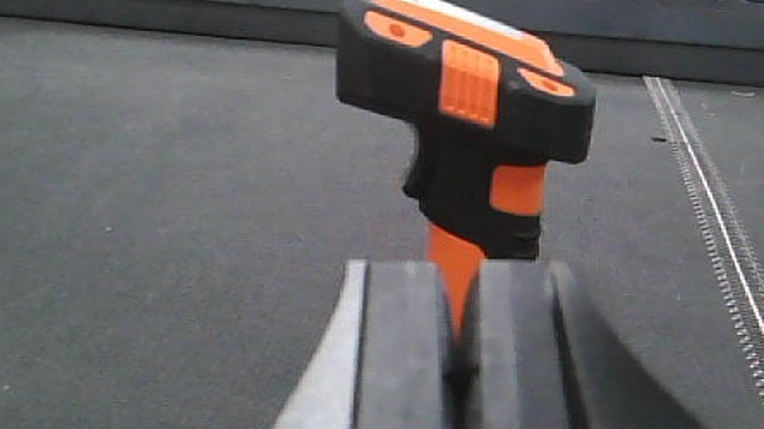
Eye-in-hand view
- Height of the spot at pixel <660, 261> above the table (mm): 0
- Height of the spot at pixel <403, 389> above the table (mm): 175
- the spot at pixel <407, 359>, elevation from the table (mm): 175
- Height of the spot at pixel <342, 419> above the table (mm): 174
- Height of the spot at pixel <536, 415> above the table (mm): 174
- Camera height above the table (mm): 233
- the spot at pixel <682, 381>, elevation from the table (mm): 0
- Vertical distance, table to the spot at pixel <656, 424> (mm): 177
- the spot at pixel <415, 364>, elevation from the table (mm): 175
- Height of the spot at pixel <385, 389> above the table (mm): 175
